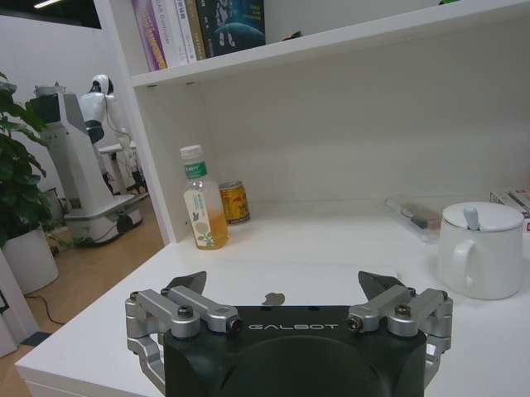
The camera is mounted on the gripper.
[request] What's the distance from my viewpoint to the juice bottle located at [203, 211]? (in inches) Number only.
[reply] 24.2
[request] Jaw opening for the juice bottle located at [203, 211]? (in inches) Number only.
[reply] 2.7
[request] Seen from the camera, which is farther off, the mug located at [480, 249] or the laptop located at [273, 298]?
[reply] laptop
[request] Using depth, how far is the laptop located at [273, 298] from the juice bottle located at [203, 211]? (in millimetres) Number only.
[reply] 247
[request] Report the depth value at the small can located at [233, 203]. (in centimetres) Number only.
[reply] 72.6
